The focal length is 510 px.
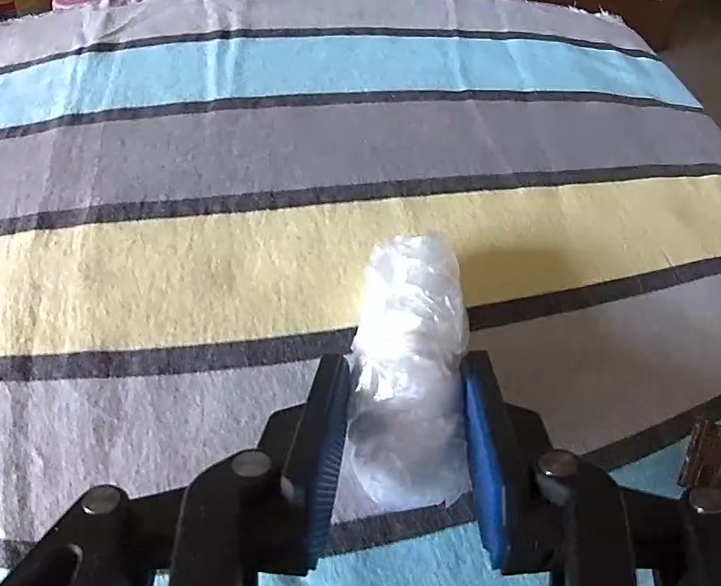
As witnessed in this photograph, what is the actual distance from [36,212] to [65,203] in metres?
0.011

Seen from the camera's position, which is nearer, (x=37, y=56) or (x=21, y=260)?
(x=21, y=260)

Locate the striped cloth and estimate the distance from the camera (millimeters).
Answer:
(163, 248), 145 millimeters

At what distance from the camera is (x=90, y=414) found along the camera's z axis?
0.116m

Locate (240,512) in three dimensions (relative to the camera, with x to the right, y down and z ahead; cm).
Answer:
(-1.9, 3.5, 7.3)

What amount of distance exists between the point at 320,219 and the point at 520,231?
67mm

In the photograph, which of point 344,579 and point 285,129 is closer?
point 344,579

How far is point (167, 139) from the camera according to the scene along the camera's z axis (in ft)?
0.550

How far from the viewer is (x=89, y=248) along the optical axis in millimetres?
141

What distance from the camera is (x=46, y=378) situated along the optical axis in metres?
0.119

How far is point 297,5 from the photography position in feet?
0.728

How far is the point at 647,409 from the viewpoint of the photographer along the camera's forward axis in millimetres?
133

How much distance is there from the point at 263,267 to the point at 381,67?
0.113 metres

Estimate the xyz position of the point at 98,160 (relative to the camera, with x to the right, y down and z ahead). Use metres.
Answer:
(-0.095, -0.045, 0.159)

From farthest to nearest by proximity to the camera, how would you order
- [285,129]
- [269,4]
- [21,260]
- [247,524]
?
[269,4] > [285,129] > [21,260] > [247,524]

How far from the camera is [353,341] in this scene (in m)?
0.127

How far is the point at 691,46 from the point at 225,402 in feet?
6.584

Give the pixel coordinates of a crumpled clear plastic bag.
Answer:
[413,330]

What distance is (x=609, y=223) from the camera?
0.170 metres
